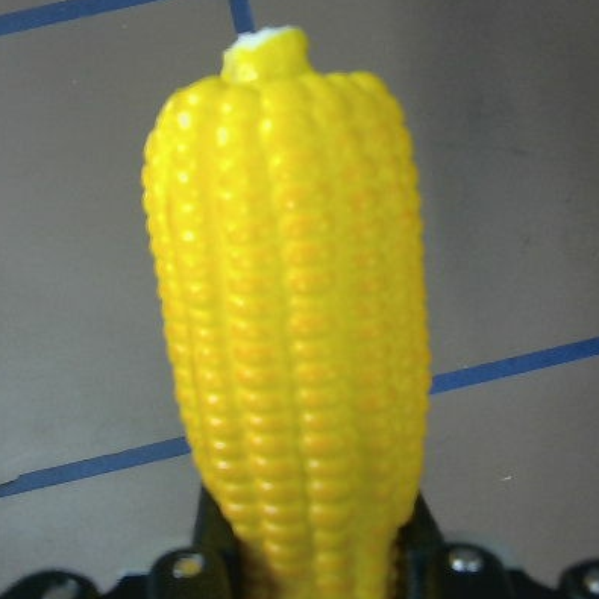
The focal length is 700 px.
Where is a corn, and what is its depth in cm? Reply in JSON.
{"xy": [282, 199], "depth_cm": 11.7}
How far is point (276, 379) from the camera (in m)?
0.12
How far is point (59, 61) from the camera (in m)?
0.36
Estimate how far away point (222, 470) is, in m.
0.13
